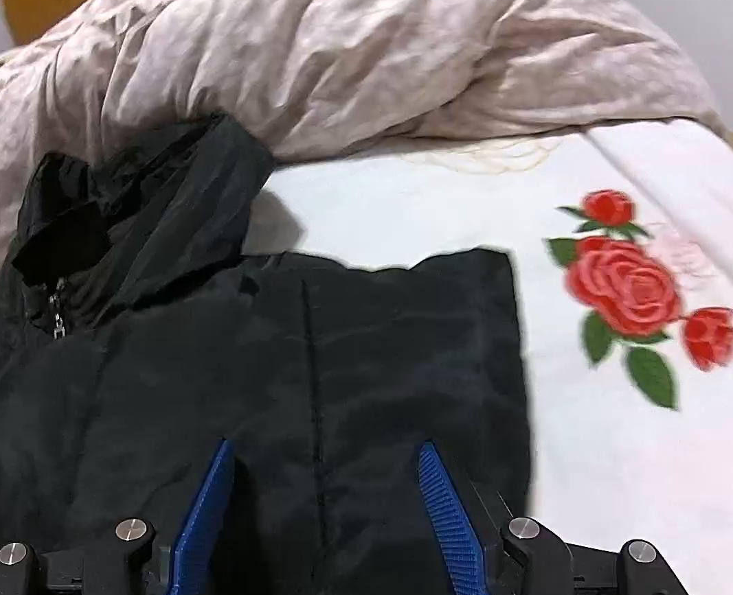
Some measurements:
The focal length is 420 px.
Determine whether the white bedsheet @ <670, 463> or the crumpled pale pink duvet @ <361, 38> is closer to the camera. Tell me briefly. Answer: The white bedsheet, it seems.
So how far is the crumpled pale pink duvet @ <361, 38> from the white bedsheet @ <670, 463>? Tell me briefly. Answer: Just about 40.9 cm.
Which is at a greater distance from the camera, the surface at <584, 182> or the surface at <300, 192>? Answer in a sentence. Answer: The surface at <300, 192> is further.
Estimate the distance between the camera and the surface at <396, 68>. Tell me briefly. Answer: Around 36.8 cm.
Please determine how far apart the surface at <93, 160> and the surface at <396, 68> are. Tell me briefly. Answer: Just about 35.4 cm.
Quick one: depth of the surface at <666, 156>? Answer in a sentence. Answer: I'd estimate 31.9 cm.
